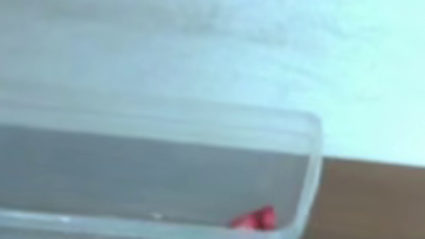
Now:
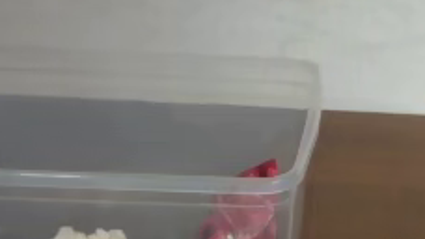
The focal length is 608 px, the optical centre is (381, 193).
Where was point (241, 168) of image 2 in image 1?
[238, 212]
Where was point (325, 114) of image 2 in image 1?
[324, 165]
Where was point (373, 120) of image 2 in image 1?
[368, 169]
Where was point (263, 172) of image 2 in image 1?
[261, 220]
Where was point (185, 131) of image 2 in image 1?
[184, 173]
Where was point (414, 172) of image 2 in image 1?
[407, 224]
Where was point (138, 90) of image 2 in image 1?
[142, 131]
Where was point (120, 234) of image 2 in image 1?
out of view
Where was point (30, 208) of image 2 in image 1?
out of view
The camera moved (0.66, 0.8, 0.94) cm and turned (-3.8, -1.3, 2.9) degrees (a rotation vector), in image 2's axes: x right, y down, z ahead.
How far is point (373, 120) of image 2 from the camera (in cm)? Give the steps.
Same point in image 1: (368, 169)
Lens distortion: small
Corrected for the turn = (368, 169) rotated by (3.8, 1.3, -2.9) degrees = (380, 129)
Parallax in y = 129 - 120 = 9 px, too small to triangulate
Depth by eye ≈ 60.9 cm
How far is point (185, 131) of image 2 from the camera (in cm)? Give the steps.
Same point in image 1: (184, 173)
Lens distortion: small
Corrected for the turn = (184, 173) rotated by (3.8, 1.3, -2.9) degrees = (197, 142)
Parallax in x = 197 - 185 = 12 px
Pixels from centre = 197 - 381 = -184 px
Depth = (focal length · move right - pixels from centre · move ahead) / parallax = (608 · 0.66 - (-184) · 0.94) / 12 = (401.28 - (-172.96)) / 12 = 574.24 / 12 = 47.9 cm
